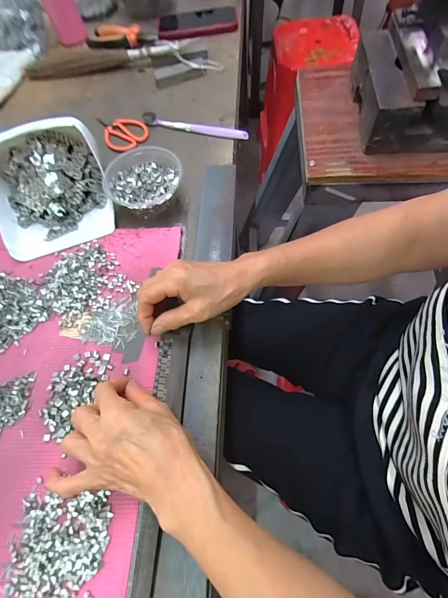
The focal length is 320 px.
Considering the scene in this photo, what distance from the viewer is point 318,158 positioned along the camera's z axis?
0.533 metres

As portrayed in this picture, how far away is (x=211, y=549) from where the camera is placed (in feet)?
0.777

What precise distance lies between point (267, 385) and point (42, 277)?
0.364 m

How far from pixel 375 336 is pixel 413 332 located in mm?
154

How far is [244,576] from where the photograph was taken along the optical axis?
0.228 m

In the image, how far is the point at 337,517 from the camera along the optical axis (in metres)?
0.411

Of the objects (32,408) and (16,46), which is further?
(16,46)

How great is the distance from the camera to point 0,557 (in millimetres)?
294

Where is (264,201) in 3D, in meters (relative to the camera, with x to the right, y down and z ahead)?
(0.123, -0.301, 0.988)

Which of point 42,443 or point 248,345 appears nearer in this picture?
point 42,443

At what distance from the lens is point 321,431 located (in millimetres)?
441

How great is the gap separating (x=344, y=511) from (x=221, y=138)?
0.562 meters

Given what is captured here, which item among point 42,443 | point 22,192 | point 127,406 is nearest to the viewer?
point 127,406

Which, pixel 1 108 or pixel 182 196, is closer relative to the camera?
pixel 182 196

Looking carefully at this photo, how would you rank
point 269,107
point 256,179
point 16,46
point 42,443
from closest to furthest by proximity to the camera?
1. point 42,443
2. point 16,46
3. point 269,107
4. point 256,179

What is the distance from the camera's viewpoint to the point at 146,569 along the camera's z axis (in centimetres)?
27.8

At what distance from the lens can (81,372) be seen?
360 mm

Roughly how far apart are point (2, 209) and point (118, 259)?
18.9 cm

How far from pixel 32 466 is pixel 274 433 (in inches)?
11.58

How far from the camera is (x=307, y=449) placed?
1.425ft

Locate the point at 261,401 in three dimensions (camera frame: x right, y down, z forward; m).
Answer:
(0.055, 0.151, 0.474)

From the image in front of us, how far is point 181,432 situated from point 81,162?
39.6cm

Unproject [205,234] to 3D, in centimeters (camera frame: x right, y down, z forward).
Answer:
(-2.6, -8.9, 44.2)
